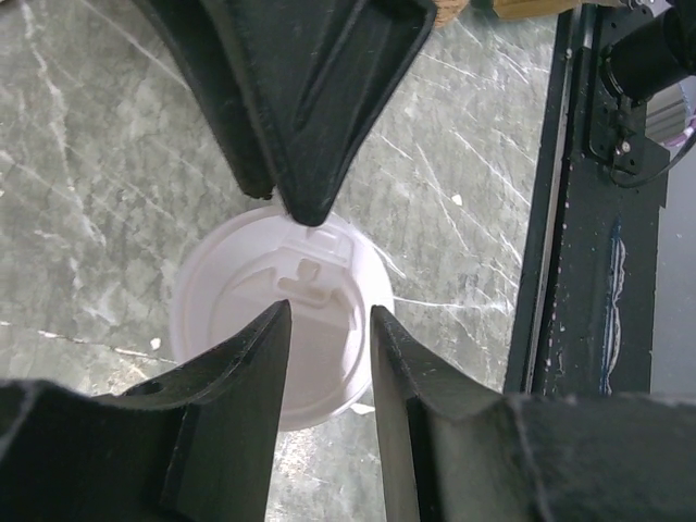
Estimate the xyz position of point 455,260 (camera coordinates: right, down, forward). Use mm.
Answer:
(85, -3, 335)

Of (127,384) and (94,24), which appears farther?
(94,24)

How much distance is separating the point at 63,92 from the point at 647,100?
0.504 meters

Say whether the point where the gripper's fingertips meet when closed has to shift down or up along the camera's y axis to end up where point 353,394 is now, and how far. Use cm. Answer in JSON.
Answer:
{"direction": "down", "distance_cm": 3.6}

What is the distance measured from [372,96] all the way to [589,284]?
0.325m

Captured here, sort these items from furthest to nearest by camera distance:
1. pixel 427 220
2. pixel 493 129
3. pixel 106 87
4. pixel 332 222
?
pixel 493 129
pixel 427 220
pixel 106 87
pixel 332 222

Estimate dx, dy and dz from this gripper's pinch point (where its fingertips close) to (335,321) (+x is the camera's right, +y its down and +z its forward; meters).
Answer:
(0.001, 0.006, 0.027)

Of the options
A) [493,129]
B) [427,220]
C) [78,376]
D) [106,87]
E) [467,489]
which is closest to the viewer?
[467,489]

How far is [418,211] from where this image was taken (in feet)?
1.084

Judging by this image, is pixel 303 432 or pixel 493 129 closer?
pixel 303 432

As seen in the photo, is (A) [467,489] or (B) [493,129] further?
(B) [493,129]

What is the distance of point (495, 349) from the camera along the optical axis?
33.6 centimetres

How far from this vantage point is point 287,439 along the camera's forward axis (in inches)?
10.75

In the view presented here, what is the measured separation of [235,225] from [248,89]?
0.062 m

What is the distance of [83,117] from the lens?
0.260 meters

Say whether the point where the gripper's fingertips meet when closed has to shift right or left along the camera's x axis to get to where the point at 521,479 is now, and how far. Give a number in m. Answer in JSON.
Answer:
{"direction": "right", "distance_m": 0.019}

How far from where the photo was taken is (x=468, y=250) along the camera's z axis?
0.341 metres

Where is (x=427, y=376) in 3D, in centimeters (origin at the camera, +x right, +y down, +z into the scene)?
(1.6, 2.3, 8.5)

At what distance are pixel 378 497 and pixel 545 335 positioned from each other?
189mm

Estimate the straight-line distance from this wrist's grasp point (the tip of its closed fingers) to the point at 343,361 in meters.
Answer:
0.035

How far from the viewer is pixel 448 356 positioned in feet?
1.054

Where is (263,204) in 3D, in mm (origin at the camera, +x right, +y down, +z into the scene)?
(-56, -40, 290)

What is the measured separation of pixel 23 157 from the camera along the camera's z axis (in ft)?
0.807

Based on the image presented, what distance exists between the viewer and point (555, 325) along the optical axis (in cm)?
35.9

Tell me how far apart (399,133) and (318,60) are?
0.720ft

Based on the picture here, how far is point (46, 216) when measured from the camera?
24.6 centimetres

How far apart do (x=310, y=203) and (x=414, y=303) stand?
7.57 inches
